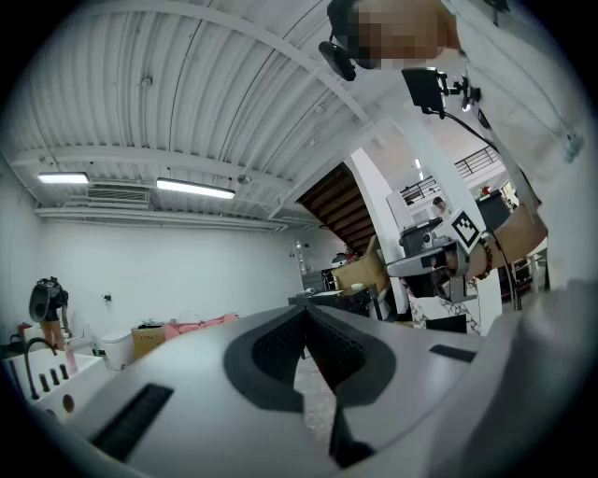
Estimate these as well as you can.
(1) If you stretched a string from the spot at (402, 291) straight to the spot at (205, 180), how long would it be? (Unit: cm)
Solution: The estimated distance from the spot at (205, 180) to the spot at (402, 291) is 328 cm.
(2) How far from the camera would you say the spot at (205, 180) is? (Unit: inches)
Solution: In camera coordinates, the spot at (205, 180) has a depth of 80 in.
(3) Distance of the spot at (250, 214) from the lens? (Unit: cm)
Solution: The spot at (250, 214) is at a depth of 342 cm.
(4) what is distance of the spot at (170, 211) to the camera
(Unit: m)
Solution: The estimated depth of the spot at (170, 211) from the camera is 2.40 m.
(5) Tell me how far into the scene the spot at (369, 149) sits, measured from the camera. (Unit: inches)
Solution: The distance from the camera to the spot at (369, 149) is 109 in.
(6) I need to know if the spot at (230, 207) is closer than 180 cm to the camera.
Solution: no
